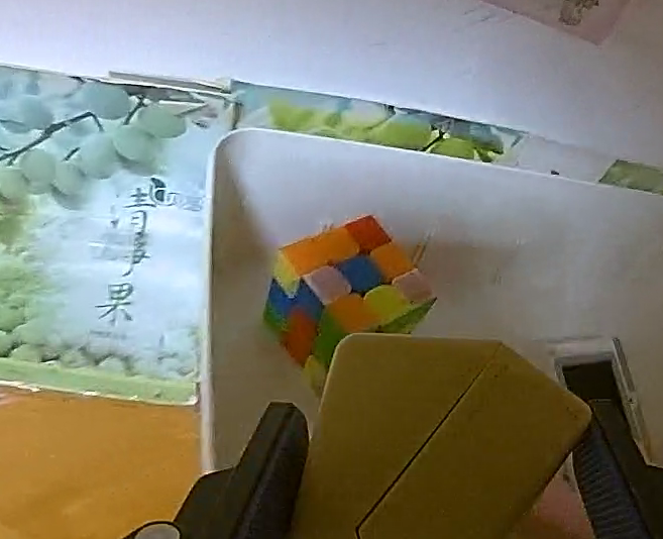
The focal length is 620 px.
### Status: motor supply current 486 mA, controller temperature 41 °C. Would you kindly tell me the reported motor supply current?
486 mA

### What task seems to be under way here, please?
The gripper seems to be picking up or putting down a boxy, gold-coloured item at a white container.

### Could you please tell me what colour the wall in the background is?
The wall in the background is whitish.

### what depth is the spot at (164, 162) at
31.4 centimetres

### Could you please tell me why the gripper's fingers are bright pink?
The gripper's fingers are actually black, not bright pink.

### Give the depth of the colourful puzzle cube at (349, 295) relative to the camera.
28.0 centimetres

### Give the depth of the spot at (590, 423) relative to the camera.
9.2 centimetres

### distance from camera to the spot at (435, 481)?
8.9 centimetres

